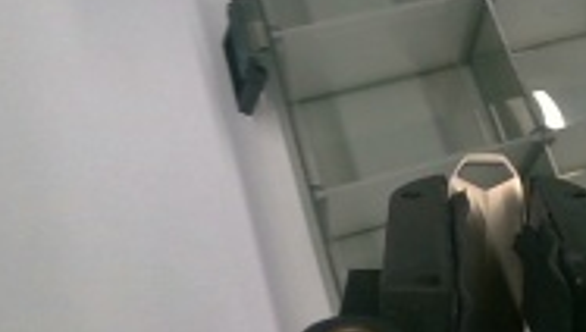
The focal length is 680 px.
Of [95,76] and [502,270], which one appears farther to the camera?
[95,76]

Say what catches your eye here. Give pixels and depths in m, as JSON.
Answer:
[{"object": "box", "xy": [380, 26], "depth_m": 0.196}]

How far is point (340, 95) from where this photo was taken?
0.747 ft

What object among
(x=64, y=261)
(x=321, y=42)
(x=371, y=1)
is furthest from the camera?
(x=371, y=1)

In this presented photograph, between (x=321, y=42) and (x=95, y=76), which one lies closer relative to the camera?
(x=321, y=42)

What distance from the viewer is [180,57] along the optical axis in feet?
0.789

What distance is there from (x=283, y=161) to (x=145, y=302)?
0.059 metres

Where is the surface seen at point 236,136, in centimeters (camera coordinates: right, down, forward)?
(-1.7, -0.9, 22.8)

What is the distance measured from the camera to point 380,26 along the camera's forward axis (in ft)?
0.644

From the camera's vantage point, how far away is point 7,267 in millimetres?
219

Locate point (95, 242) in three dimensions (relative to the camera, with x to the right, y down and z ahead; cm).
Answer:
(-5.7, 2.3, 21.9)

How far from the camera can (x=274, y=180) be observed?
221mm

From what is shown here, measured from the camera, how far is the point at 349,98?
227 mm

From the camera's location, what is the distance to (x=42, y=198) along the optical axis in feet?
0.743

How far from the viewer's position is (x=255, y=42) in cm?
19.9

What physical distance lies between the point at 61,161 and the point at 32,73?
0.110 feet

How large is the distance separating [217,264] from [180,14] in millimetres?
90
